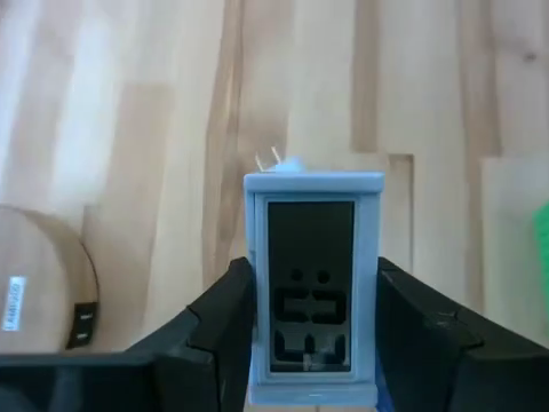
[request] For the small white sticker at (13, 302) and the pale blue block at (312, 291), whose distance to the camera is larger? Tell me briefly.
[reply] Looks like the small white sticker.
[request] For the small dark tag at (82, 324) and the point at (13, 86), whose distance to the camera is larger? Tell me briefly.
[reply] Looks like the point at (13, 86).
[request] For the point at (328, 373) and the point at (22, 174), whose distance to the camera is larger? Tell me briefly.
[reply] Looks like the point at (22, 174).
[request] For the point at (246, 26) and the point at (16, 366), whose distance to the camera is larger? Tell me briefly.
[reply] Looks like the point at (246, 26).
